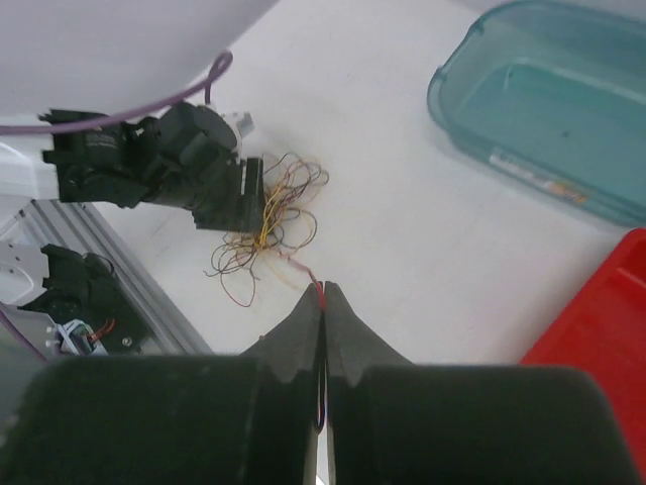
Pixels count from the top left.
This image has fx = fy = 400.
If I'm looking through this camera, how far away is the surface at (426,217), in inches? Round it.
22 inches
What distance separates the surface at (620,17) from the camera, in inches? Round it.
20 inches
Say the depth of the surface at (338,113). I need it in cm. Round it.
66 centimetres
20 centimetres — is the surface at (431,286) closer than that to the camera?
No
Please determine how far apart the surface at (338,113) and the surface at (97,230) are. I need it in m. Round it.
0.47 metres
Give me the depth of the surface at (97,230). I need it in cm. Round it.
69 centimetres
